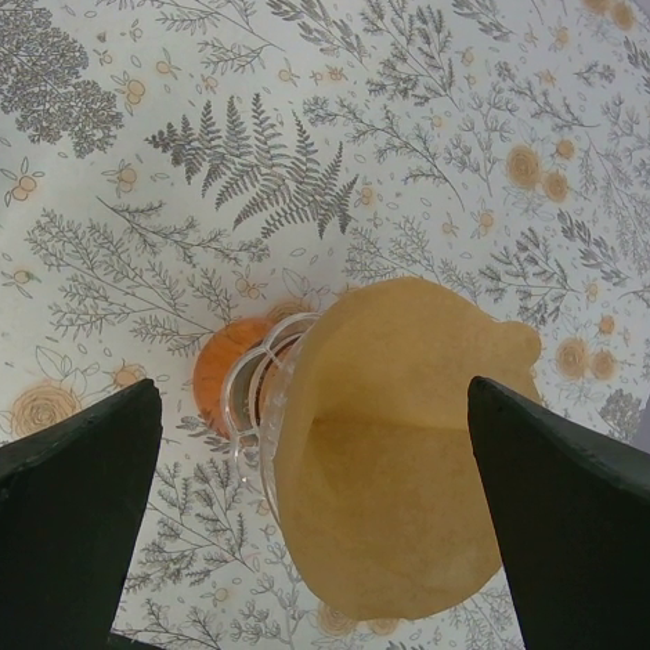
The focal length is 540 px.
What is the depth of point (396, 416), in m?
0.23
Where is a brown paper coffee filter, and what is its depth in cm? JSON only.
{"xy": [385, 515], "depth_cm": 21.0}
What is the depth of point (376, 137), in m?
0.43
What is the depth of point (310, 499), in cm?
19.2
